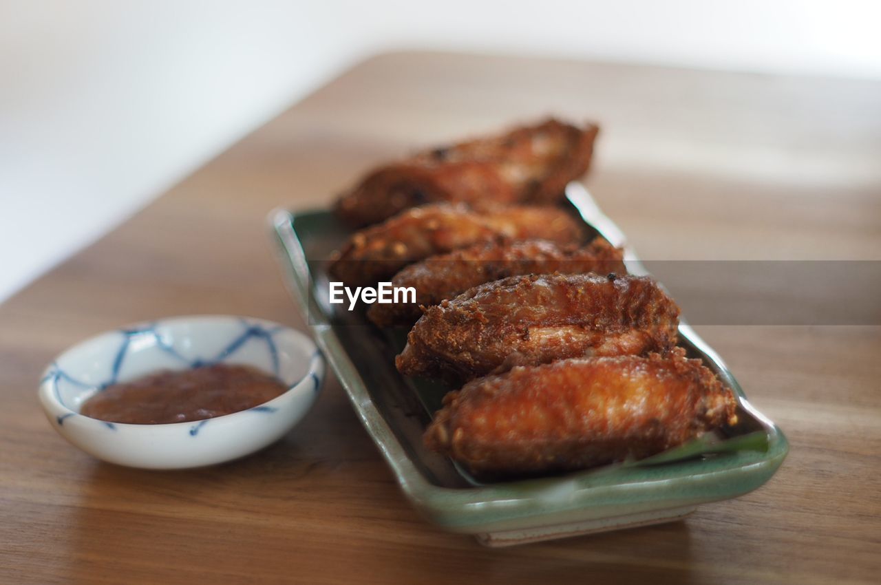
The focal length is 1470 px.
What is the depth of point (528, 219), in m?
0.572
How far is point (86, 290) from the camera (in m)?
0.609
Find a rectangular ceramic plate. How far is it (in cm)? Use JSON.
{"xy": [521, 497], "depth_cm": 40.0}
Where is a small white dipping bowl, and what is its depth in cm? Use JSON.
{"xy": [182, 355], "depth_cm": 51.1}
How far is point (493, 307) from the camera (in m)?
0.437
